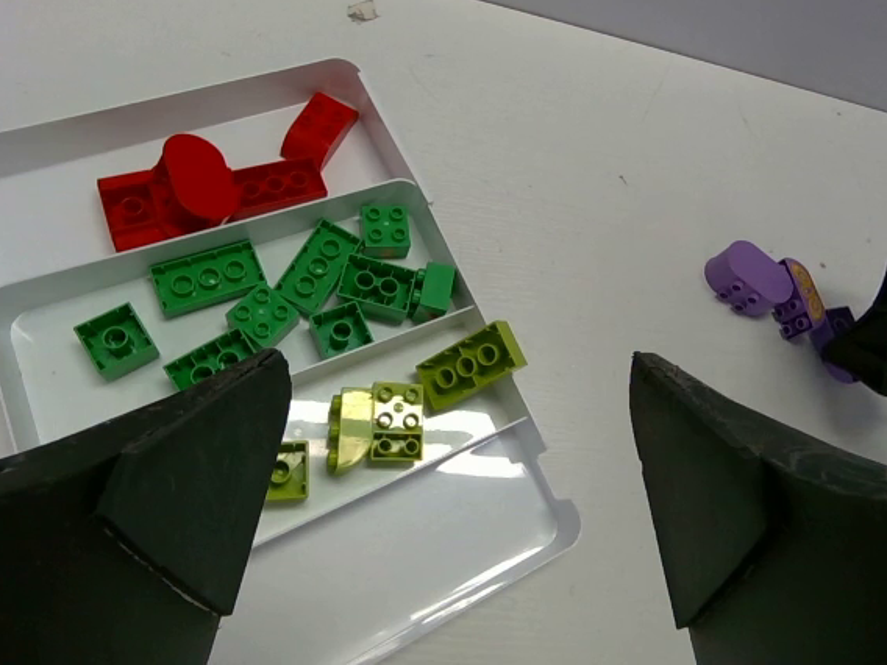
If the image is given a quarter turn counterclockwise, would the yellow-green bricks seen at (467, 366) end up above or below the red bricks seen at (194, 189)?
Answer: above
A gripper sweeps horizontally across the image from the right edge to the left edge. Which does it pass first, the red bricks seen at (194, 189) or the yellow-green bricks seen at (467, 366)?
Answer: the yellow-green bricks
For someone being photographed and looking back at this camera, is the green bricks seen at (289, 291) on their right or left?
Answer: right
